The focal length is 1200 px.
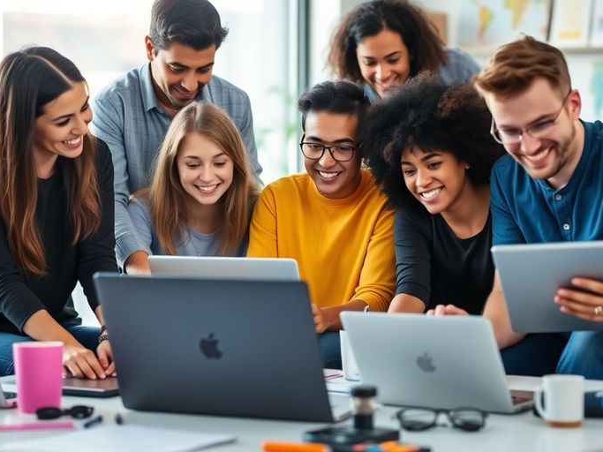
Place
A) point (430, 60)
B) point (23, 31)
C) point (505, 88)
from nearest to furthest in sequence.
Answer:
point (505, 88) < point (430, 60) < point (23, 31)

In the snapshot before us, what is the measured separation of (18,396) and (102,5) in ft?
11.9

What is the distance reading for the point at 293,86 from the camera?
6345 millimetres

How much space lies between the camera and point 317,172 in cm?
322

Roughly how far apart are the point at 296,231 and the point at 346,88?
416 mm

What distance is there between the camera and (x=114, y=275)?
72.1 inches

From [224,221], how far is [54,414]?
1538 mm

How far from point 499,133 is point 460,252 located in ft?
1.70

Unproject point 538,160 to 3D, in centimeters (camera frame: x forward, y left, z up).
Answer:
(253, -50, 14)

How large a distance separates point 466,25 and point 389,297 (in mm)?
3138

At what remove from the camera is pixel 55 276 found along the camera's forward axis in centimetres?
300

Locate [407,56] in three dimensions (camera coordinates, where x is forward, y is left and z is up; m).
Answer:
(3.91, -0.34, 0.55)

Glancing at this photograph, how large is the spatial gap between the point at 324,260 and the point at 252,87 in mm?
3050

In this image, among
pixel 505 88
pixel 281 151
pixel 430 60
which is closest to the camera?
pixel 505 88

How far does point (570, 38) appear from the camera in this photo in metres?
5.53

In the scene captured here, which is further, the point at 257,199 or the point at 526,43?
the point at 257,199

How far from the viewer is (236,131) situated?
3.35m

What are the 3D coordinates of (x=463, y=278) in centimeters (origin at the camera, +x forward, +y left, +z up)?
(302, -41, -13)

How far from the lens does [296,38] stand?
632 centimetres

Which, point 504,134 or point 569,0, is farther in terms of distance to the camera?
point 569,0

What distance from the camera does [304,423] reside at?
69.4 inches

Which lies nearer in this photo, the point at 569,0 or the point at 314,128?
the point at 314,128

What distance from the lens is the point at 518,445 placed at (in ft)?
5.16
